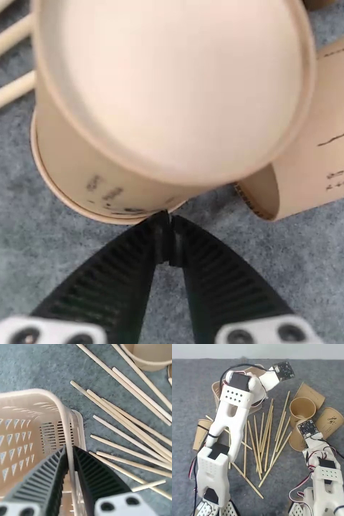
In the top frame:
### I'd like the distance from the camera to the spot at pixel (239, 102). (Unit: centimetres) Reply in plain English.
About 6.8 centimeters from the camera.

### what depth is the open-mouthed cup at (173, 79) at
(Unit: centimetres) Reply in plain English.
6.5 centimeters from the camera.

### Please tell me the depth of the spot at pixel (253, 117) as seen from the camera. (Unit: centimetres) Reply in plain English.
Roughly 6.9 centimeters.

